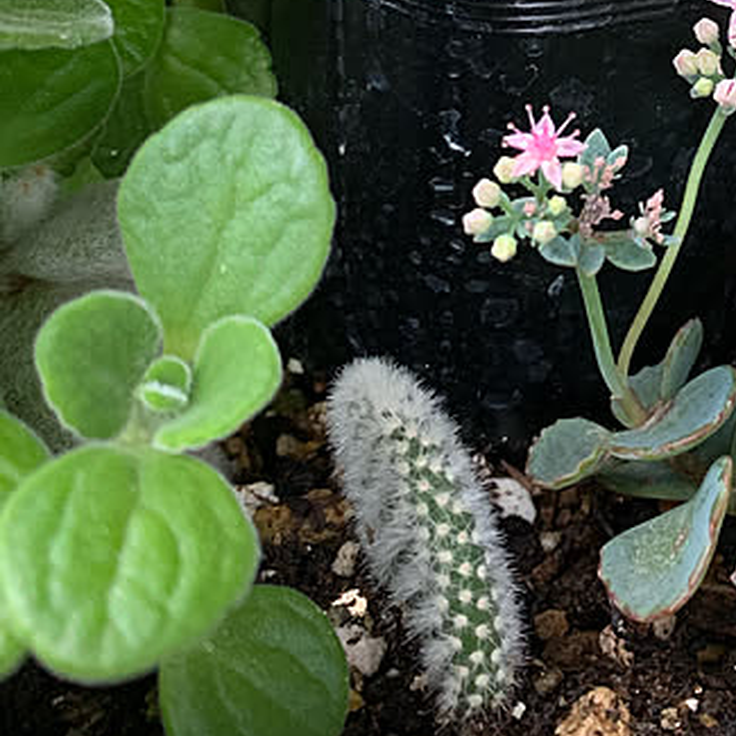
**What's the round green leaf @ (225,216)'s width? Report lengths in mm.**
I'd put it at 30 millimeters.

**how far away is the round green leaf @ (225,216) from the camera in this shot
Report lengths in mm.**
I'd say 305 millimeters.

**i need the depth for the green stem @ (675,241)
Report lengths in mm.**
It's about 332 millimeters away.

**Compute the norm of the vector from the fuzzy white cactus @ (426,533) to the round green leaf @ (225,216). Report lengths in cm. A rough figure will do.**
Roughly 6 centimeters.

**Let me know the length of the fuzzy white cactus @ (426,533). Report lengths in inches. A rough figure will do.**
I'd guess 2 inches.

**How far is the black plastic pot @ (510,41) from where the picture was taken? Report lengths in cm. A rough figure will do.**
The camera is 35 centimeters from the black plastic pot @ (510,41).

